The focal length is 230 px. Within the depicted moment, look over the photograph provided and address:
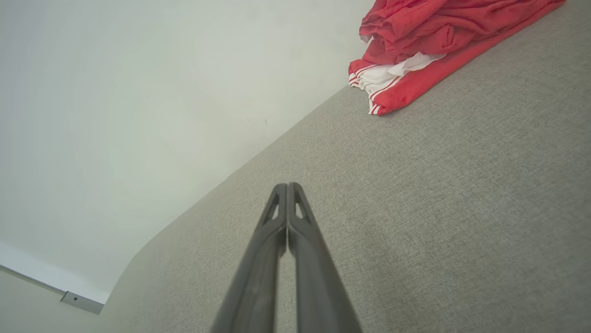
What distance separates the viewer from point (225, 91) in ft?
1.912

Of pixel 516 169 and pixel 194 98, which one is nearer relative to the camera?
pixel 516 169

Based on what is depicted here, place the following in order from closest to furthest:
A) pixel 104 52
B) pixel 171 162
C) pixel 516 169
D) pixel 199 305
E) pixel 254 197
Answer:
pixel 516 169 < pixel 199 305 < pixel 254 197 < pixel 104 52 < pixel 171 162

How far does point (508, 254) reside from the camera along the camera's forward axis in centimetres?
12.6

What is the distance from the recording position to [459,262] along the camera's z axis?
0.454 ft

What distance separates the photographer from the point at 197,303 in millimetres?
273

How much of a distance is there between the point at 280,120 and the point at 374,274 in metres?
0.536

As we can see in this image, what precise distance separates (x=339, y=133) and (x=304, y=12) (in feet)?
1.210

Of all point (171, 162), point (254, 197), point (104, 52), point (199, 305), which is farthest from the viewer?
point (171, 162)

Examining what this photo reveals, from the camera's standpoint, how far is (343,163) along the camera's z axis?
0.261 metres

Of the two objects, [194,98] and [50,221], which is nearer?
[194,98]

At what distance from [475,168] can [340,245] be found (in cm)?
12.1

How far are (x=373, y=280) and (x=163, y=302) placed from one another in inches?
12.29

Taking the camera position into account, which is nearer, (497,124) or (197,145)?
(497,124)

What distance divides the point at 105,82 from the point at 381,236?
730 millimetres

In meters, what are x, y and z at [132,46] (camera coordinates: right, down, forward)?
(-0.384, -0.323, 0.514)

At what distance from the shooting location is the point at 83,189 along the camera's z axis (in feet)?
2.401

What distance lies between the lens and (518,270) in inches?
4.67

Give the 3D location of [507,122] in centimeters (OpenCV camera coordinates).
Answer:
(16.8, -4.8, 17.2)

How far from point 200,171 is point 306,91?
1.332 ft

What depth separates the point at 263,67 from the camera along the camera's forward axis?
0.556 metres

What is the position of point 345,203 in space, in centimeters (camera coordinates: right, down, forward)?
(4.9, 1.9, 22.4)

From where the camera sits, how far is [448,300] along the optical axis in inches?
5.15
